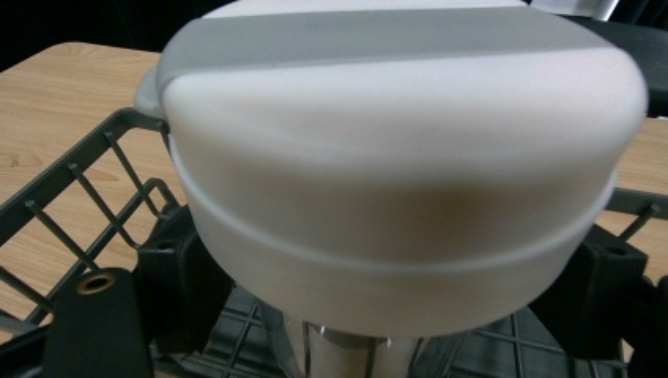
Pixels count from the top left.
In this image, which is closer: the surface at column 200, row 300 or the surface at column 161, row 175? Use a full sentence.
Answer:
Between the surface at column 200, row 300 and the surface at column 161, row 175, the lens is nearest to the surface at column 200, row 300.
When you look at this photo, can you tell me which of the two, the surface at column 572, row 344 or the surface at column 112, row 203, is positioned farther away from the camera that took it? Use a full sentence.
Answer:
Depth comparison of the surface at column 572, row 344 and the surface at column 112, row 203: the farther is the surface at column 112, row 203.
Between the surface at column 161, row 175 and the surface at column 200, row 300, what's the distance (centimetres)? Use a full sentence.
Answer:
The distance from the surface at column 161, row 175 to the surface at column 200, row 300 is 22.1 centimetres.
Can you tell how far the surface at column 586, row 295 is from the camera (centimetres)? Use a full sentence.
Answer:
The surface at column 586, row 295 sits 6.9 centimetres from the camera.
How much distance lies between the surface at column 178, row 336 and the surface at column 586, row 295, point to point (centimetres)? Use a full sentence.
Answer:
distance from the surface at column 178, row 336 to the surface at column 586, row 295 is roughly 8.4 centimetres
If you stretched a string from the surface at column 82, row 243 straight to the surface at column 572, row 344, how long would it be (centimetres)? Use a full sentence.
Answer:
The surface at column 82, row 243 and the surface at column 572, row 344 sit about 26.2 centimetres from each other.
Depth to the surface at column 178, row 336, please. In centimetres, please. Use a full sentence.
Answer:
The camera sees the surface at column 178, row 336 at a depth of 7.0 centimetres.
